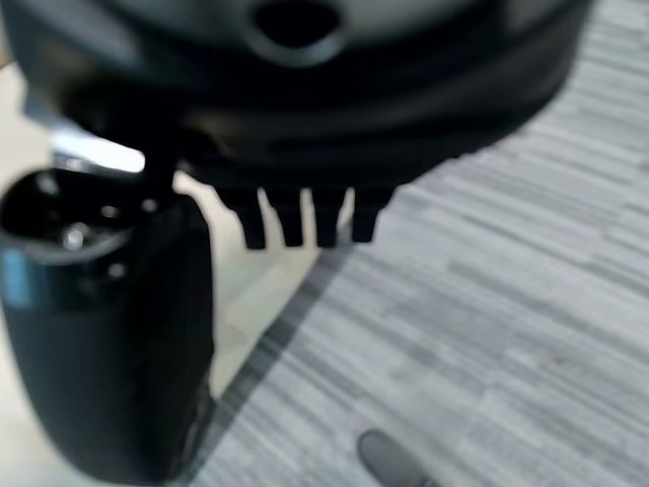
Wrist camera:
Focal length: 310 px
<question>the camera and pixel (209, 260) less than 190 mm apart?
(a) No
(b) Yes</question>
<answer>(b)</answer>
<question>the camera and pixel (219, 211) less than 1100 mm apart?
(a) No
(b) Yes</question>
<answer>(b)</answer>
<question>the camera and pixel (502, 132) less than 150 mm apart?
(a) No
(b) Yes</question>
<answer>(b)</answer>
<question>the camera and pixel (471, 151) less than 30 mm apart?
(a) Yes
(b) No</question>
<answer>(b)</answer>
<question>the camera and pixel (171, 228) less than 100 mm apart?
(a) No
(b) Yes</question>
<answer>(b)</answer>
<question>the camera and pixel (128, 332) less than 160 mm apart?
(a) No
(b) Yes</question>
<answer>(b)</answer>
